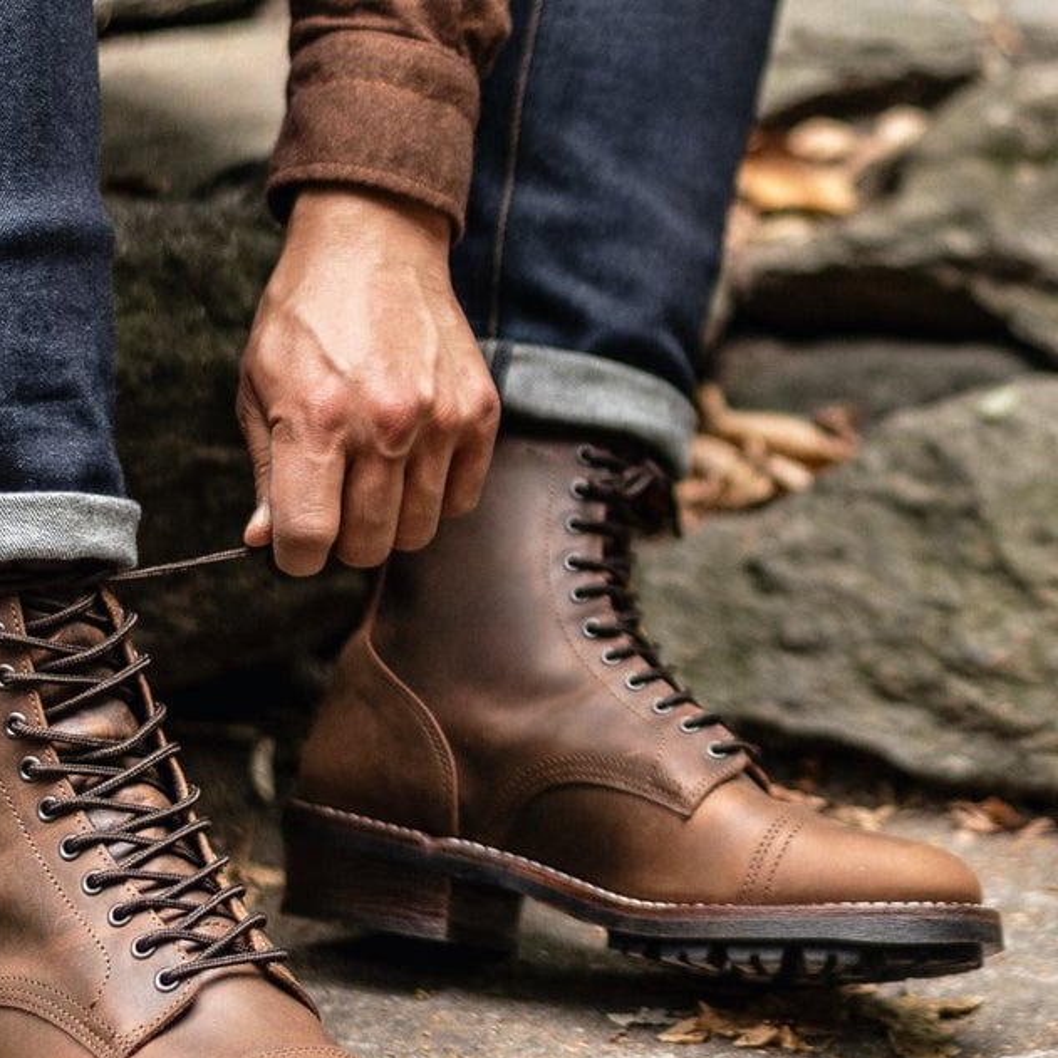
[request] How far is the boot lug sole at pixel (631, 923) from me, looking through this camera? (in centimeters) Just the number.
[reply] 116
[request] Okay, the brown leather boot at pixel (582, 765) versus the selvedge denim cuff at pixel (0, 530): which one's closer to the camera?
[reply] selvedge denim cuff
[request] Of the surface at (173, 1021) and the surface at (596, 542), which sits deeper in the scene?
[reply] surface at (596, 542)
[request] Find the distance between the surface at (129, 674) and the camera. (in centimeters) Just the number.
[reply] 104
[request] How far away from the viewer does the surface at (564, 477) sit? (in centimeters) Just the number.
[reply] 120
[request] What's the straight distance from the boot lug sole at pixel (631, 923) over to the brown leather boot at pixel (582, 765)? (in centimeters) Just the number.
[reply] 7
